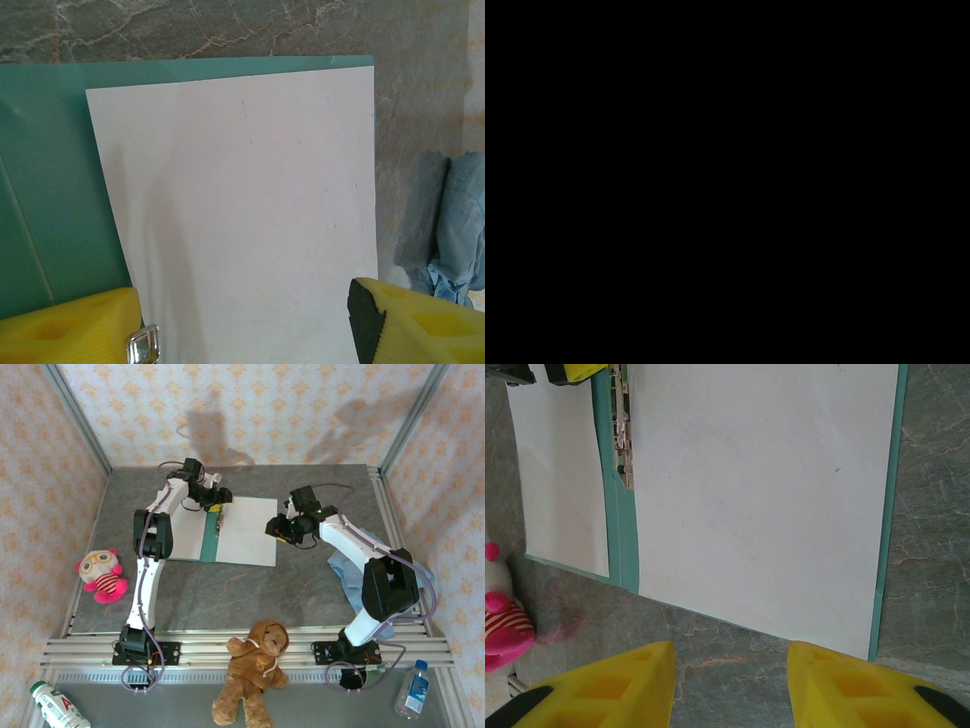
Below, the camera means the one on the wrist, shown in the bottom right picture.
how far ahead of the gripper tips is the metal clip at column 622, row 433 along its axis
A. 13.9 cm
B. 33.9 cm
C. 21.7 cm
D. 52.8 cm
C
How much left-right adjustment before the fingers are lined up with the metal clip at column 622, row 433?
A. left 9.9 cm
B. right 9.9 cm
A
